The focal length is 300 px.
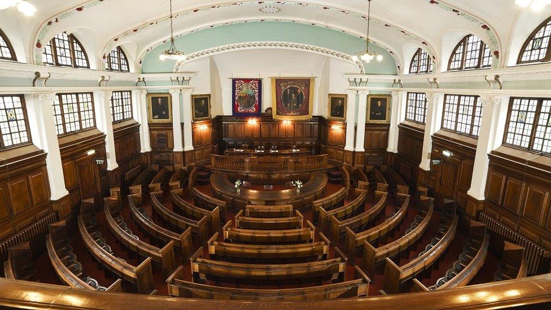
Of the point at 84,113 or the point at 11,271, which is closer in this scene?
the point at 11,271

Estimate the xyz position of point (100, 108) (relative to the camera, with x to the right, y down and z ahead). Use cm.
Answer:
(-759, -203, 1298)

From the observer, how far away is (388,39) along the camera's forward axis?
47.6 ft

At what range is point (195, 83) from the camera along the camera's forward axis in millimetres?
17422

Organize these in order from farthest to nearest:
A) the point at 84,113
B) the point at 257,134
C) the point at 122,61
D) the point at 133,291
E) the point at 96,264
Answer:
the point at 257,134, the point at 122,61, the point at 84,113, the point at 96,264, the point at 133,291

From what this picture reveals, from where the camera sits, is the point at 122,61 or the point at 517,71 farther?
the point at 122,61

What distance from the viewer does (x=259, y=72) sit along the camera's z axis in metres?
19.6

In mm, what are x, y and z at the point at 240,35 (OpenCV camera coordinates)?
(-1784, -6051, 15148)

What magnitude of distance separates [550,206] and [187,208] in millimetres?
10743

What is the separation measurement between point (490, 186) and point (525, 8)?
17.8 ft

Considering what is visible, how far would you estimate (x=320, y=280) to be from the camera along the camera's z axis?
7.27 metres

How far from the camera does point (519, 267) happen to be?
7359 mm

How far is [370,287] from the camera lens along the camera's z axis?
24.9ft

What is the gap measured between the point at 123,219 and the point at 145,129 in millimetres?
7276

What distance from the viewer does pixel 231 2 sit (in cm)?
1152

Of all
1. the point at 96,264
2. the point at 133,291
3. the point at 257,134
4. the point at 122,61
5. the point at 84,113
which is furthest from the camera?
the point at 257,134

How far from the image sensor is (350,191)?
1444 centimetres

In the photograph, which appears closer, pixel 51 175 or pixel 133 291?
pixel 133 291

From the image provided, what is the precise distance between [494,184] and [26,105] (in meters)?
15.3

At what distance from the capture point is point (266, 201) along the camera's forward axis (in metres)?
11.7

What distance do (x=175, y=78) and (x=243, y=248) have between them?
37.8 feet

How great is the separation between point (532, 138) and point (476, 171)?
1.99m

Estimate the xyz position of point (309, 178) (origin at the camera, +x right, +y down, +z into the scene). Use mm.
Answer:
(1752, 1216, 15367)
